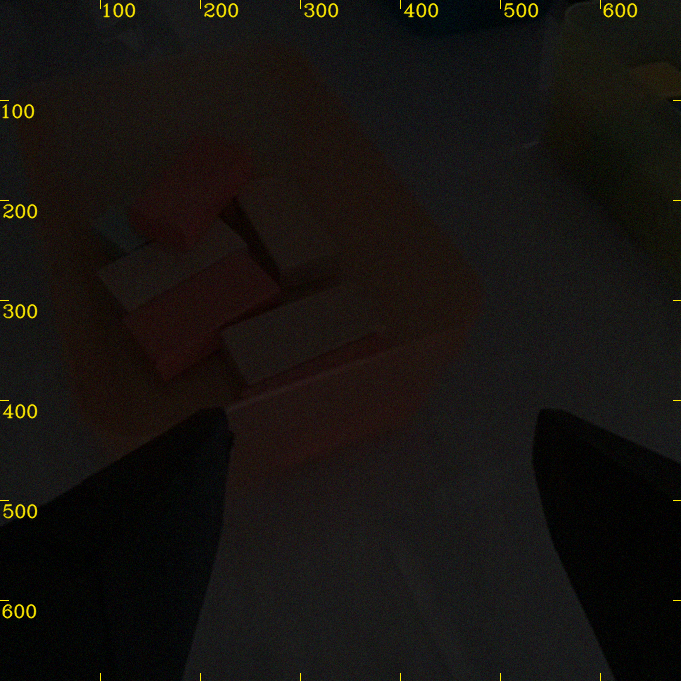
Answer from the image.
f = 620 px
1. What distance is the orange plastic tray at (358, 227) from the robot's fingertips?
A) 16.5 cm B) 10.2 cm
A)
